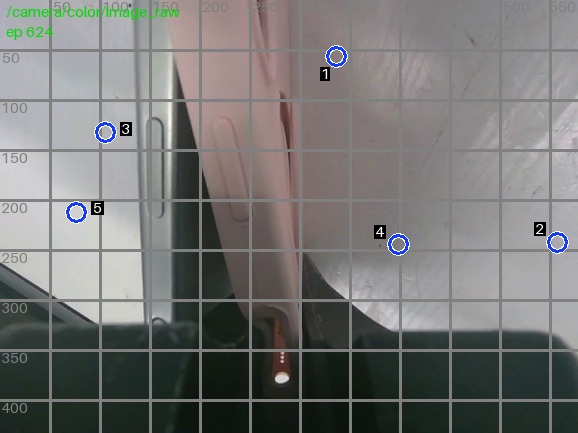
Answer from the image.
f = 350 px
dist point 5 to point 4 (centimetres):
17.6
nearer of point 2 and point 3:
point 2
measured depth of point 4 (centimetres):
13.2
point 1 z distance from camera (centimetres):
11.4
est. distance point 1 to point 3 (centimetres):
11.5
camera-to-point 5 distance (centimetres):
19.8
